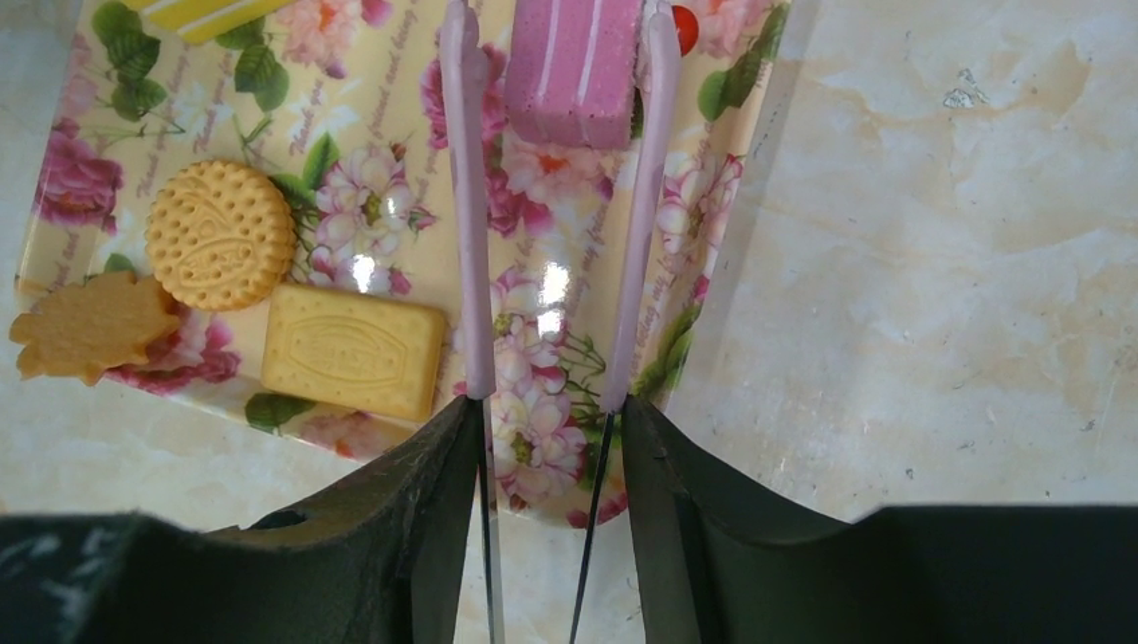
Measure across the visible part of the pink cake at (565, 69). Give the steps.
Real span ≈ 3.3 cm
Edge pixels: (510, 65), (632, 75)
Apparent span = √((632 - 510)² + (75 - 65)²) = 122 px
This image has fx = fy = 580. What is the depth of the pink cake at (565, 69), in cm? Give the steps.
Depth = focal length × real span / apparent span = 580 × 3.3 / 122 = 15.7 cm
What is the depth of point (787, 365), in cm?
17.4
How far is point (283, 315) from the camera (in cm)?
18.1
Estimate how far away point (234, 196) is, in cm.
17.9
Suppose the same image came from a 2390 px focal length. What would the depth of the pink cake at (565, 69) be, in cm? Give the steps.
Depth = focal length × real span / apparent span = 2390 × 3.3 / 122 = 64.6 cm
